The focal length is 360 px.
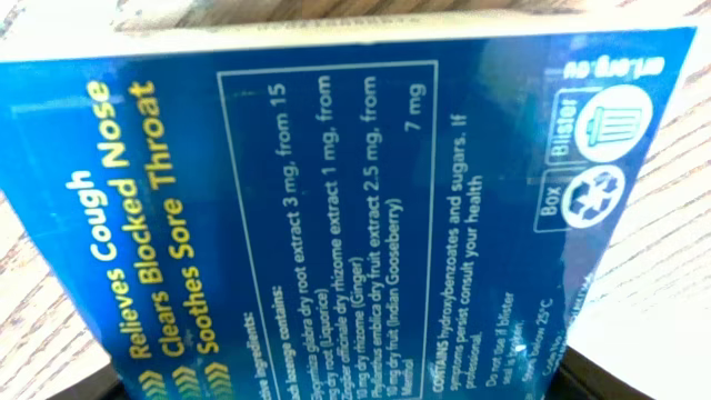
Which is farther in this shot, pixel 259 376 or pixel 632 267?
pixel 632 267

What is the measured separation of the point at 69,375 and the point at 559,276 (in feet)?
0.424

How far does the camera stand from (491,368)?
0.207 feet

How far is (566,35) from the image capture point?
4.2 cm

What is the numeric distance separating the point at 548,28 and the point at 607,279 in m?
0.084

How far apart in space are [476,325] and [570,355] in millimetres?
23

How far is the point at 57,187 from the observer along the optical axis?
46 millimetres

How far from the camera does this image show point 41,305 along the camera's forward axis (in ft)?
0.299

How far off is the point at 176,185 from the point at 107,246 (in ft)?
0.047

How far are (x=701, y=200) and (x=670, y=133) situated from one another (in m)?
0.023

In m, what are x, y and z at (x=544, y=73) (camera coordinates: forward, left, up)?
(0.043, -0.023, 0.015)

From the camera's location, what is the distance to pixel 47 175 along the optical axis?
0.045 m

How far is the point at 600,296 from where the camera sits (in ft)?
0.330

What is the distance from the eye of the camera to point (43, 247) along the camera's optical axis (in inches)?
1.95

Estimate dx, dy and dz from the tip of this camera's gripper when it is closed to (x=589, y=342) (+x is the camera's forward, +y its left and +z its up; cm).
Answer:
(1.4, -7.3, -0.9)

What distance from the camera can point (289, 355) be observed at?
0.194 ft

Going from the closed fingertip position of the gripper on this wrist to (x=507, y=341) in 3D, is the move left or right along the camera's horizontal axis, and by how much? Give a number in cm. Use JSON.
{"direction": "right", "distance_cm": 2.6}

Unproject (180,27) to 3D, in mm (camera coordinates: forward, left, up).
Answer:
(65, 31, 31)

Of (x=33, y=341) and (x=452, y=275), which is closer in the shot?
(x=452, y=275)

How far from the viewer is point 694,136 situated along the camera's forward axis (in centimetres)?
8.0

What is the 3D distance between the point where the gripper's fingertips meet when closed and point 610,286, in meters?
0.073

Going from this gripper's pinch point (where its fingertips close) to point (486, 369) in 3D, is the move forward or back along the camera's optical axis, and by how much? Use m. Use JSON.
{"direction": "back", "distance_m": 0.032}

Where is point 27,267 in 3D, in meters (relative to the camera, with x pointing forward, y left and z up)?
(0.086, 0.078, -0.017)

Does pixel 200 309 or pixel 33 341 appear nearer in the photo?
pixel 200 309

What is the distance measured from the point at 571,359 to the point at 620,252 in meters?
0.045
